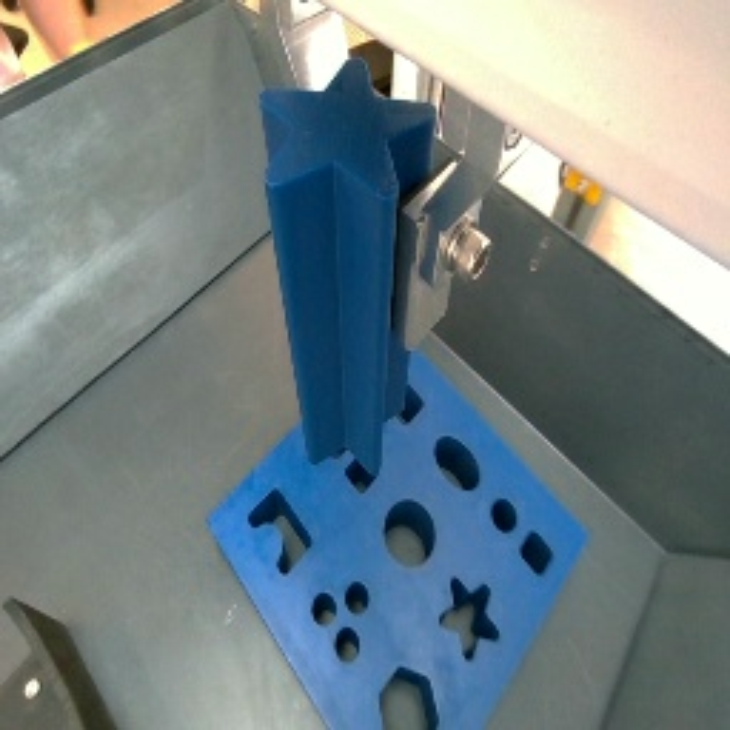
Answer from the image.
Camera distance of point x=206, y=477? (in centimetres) 43 cm
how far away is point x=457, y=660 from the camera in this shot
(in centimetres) 33 cm
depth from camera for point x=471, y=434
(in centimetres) 41 cm
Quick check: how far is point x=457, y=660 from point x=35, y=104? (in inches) 22 in
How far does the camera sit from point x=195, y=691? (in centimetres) 36 cm
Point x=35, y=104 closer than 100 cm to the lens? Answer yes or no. Yes
